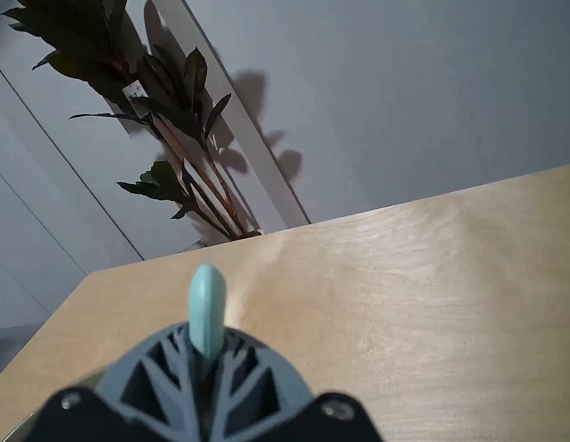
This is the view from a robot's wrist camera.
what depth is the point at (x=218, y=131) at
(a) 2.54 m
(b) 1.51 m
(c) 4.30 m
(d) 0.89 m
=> b
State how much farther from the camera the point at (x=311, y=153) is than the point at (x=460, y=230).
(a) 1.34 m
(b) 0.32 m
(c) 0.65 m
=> a
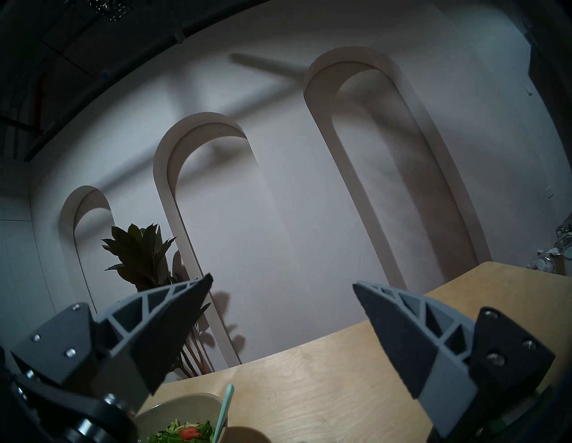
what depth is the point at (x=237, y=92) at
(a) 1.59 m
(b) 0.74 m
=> a
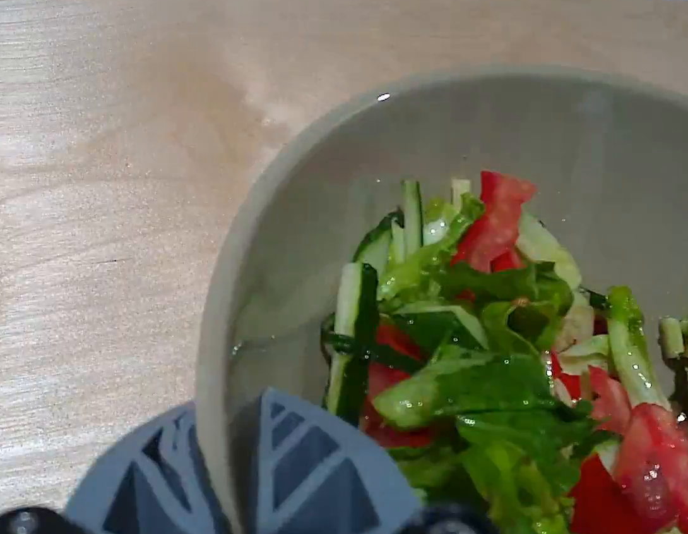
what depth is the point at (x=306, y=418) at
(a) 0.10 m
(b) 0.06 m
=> a
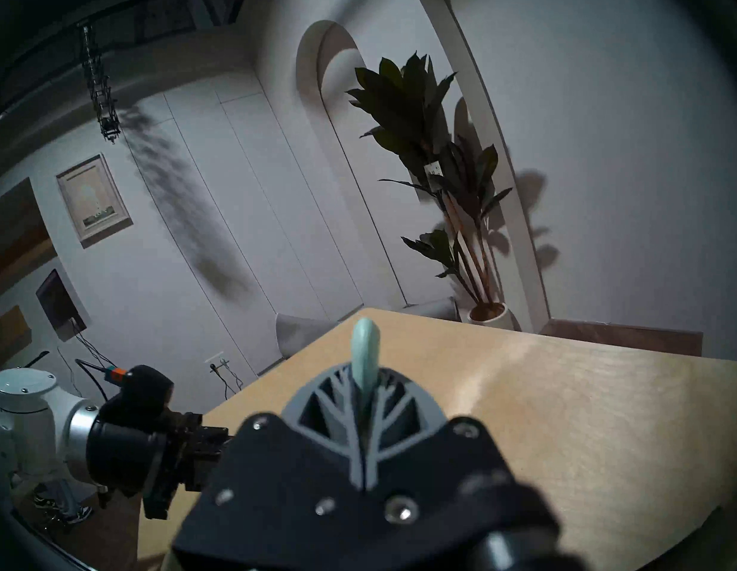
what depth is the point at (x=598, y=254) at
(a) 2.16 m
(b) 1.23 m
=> b
